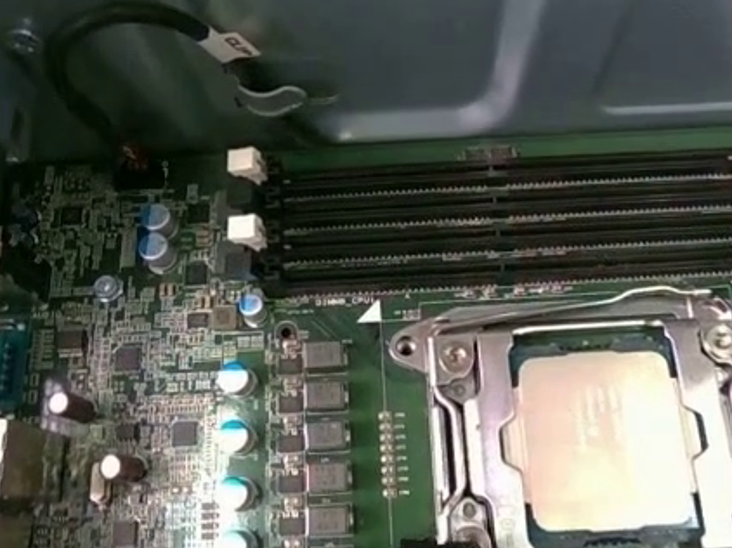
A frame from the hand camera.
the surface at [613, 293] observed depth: 7.2 in
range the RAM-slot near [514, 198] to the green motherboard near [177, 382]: 4.1 in
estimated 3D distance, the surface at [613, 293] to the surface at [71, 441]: 5.8 in
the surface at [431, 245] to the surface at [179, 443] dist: 3.3 in
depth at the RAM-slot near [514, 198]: 7.6 in
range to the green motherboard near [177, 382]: 7.2 in
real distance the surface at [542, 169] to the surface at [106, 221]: 5.0 in
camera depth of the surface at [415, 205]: 7.7 in
